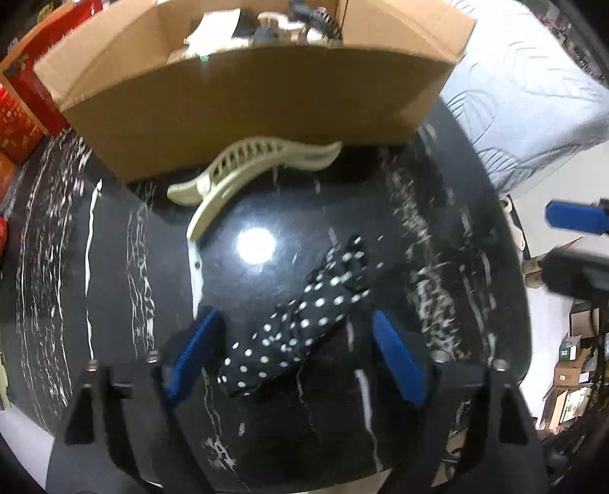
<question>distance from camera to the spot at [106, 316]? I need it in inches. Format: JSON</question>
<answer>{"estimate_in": 4.9}</answer>
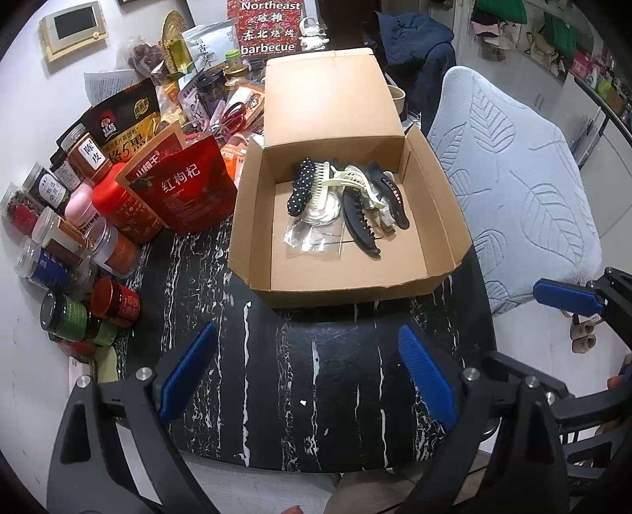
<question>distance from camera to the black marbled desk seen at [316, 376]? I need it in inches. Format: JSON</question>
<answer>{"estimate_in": 11.7}</answer>
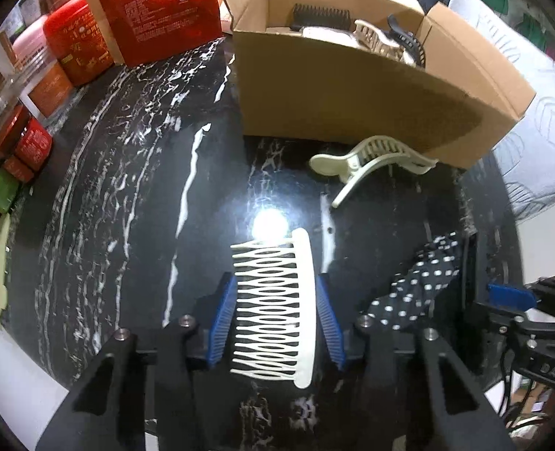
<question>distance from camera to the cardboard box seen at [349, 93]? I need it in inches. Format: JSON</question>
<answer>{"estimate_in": 4.9}</answer>
